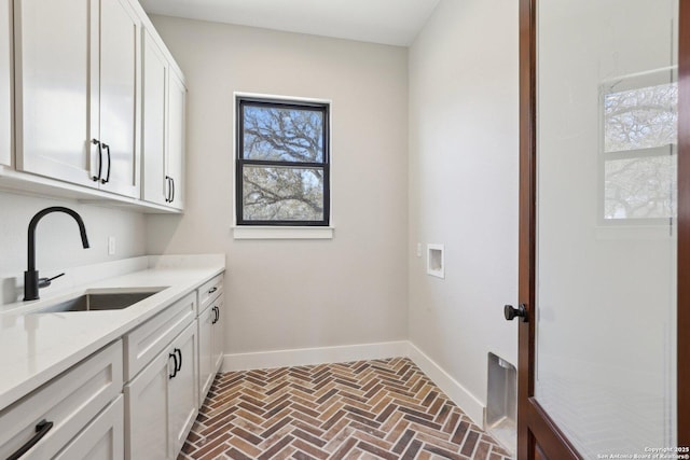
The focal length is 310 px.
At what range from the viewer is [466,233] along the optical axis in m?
2.19

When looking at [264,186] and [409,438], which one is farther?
[264,186]

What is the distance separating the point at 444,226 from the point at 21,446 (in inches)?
94.7

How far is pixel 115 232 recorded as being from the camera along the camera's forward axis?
2219 millimetres

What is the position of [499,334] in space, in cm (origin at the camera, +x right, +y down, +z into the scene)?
(92, 62, 184)

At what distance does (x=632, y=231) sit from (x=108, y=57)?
84.6 inches

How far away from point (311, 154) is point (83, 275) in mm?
2018

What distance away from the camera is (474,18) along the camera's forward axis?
82.7 inches

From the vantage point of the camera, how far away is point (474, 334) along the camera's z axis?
6.82ft

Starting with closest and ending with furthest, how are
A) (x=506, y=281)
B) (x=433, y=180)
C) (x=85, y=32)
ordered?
(x=85, y=32) < (x=506, y=281) < (x=433, y=180)

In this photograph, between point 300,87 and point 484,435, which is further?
point 300,87

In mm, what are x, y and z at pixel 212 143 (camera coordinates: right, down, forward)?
(-1193, -779, 2797)

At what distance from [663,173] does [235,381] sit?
287 centimetres

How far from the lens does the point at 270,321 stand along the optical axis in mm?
2898

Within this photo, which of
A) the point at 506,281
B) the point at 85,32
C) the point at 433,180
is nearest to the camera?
the point at 85,32

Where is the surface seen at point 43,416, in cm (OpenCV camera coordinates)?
(-67, 42, 69)

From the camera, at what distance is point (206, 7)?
261cm

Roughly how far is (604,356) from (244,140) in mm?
2934

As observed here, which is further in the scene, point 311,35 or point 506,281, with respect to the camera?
point 311,35

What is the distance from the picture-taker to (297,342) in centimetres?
295

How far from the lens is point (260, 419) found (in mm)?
2082

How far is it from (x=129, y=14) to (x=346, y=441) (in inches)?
108

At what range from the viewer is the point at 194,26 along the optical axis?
9.05ft
